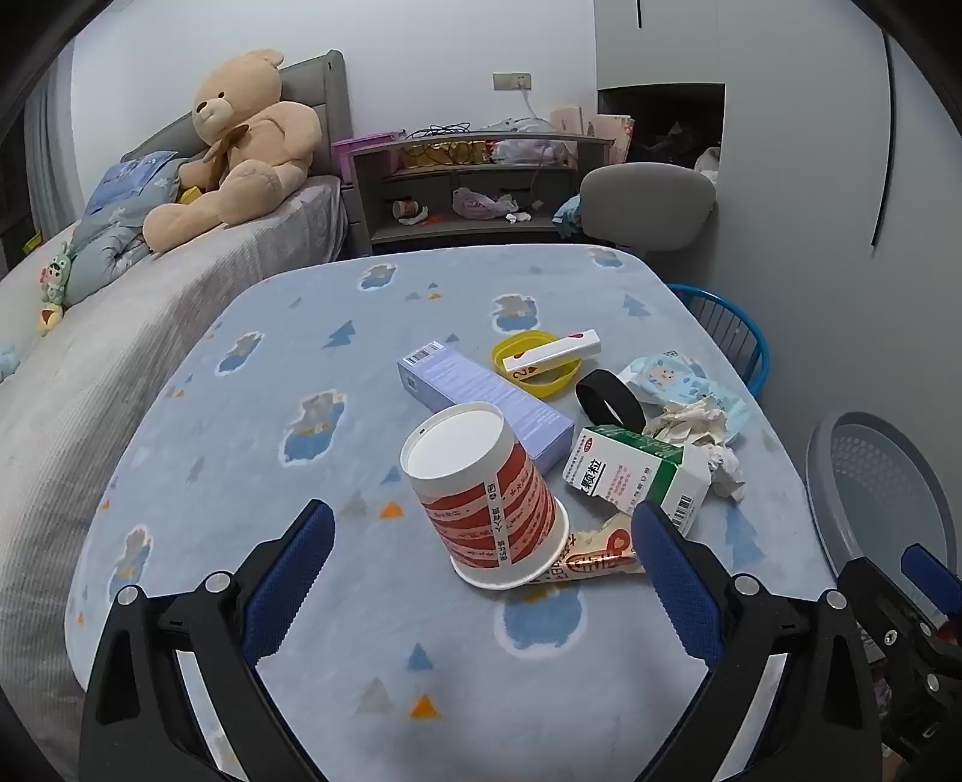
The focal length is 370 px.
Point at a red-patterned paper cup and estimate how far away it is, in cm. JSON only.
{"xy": [492, 509], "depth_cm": 15.8}
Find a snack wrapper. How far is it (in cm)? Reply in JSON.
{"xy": [599, 552], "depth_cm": 18.7}
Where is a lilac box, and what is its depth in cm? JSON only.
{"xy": [442, 378], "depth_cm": 28.4}
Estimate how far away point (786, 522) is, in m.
0.202
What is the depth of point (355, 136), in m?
1.322
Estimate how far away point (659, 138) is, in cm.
103.3
